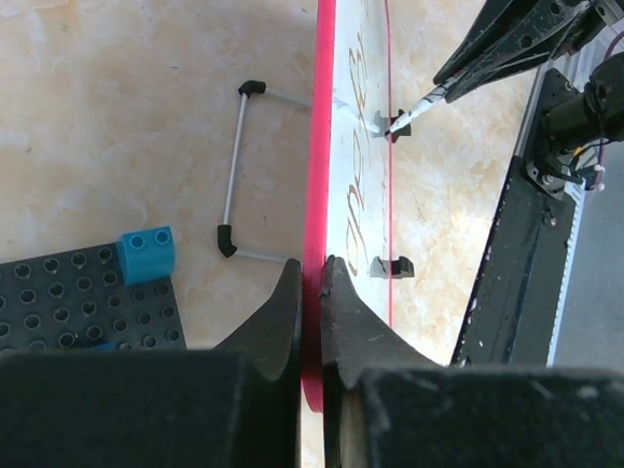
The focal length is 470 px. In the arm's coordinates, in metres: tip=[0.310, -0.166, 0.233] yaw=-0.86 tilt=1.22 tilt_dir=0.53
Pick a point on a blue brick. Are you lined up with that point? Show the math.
Blue brick: at (144, 246)
Where the gripper would land if lowered straight down: (183, 318)
Error right in the image ≈ -0.036 m
Error up in the image ≈ 0.041 m
Image right, in the arm's axes = (cos(yaw), sin(yaw)) = (cos(-0.86), sin(-0.86)) = (0.652, -0.758)
Image up, in the arm's axes = (-sin(yaw), cos(yaw)) = (0.758, 0.652)
Move = error right × image right + error up × image up = -0.036 × (0.652, -0.758) + 0.041 × (0.758, 0.652) = (0.008, 0.054) m
New position = tip + move = (0.310, -0.166) + (0.008, 0.054) = (0.318, -0.112) m
Distance to move = √(0.008² + 0.054²) = 0.055 m
Lined up (within 0.02 m)? 0.055 ≥ 0.02, so no
